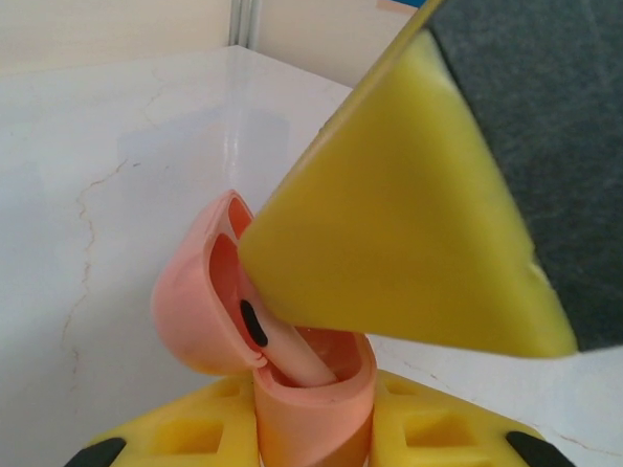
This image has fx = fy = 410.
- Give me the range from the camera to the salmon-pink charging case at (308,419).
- 62 mm
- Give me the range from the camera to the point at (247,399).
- 72 mm
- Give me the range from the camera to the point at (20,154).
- 325 mm
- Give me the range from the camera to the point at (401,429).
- 64 mm
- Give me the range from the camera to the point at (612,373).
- 263 mm
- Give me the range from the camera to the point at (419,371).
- 234 mm
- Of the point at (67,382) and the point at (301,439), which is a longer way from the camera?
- The point at (67,382)
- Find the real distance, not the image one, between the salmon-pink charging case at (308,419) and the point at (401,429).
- 15 mm
